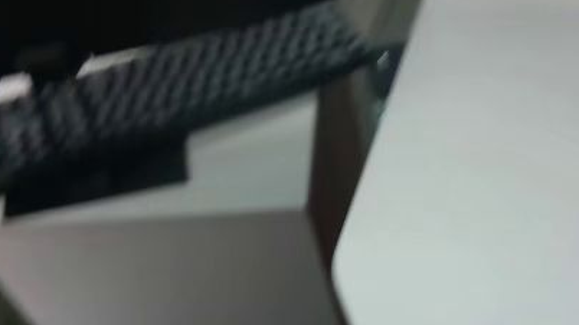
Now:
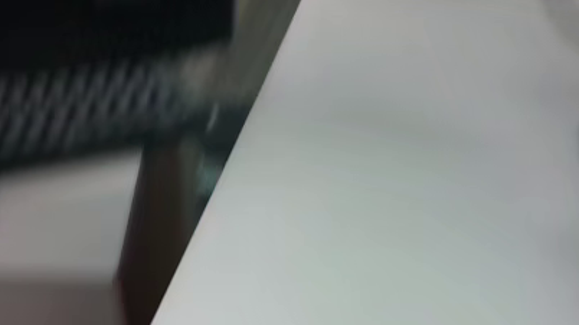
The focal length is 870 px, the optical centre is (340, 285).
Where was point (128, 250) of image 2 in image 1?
[313, 187]
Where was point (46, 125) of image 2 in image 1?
[226, 77]
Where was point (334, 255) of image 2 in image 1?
[513, 148]
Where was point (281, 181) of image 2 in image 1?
[452, 83]
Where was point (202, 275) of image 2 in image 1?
[382, 183]
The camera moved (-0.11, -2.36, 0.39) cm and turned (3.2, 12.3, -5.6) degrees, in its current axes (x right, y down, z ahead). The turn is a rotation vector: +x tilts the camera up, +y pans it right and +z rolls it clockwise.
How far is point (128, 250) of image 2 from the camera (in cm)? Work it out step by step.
In image 1: (313, 187)
Lens distortion: small
With the camera's turn undone = (313, 187) rotated by (-3.2, -12.3, 5.6) degrees = (130, 222)
Shift in y = 222 - 250 = -28 px
Pixels from centre = 222 - 285 = -63 px
Depth = (focal length * move down - pixels from centre * move ahead) / shift = (870 * (-2.36) - (-63) * 0.39) / (-28) = (-2053.2 - (-24.57)) / (-28) = -2028.63 / (-28) = 72.5 cm
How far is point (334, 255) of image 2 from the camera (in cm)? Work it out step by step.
In image 1: (513, 148)
Lens distortion: small
With the camera's turn undone = (513, 148) rotated by (-3.2, -12.3, 5.6) degrees = (334, 208)
Shift in y = 208 - 255 = -47 px
Pixels from centre = 208 - 285 = -77 px
Depth = (focal length * move down - pixels from centre * move ahead) / shift = (870 * (-2.36) - (-77) * 0.39) / (-47) = (-2053.2 - (-30.03)) / (-47) = -2023.17 / (-47) = 43.0 cm
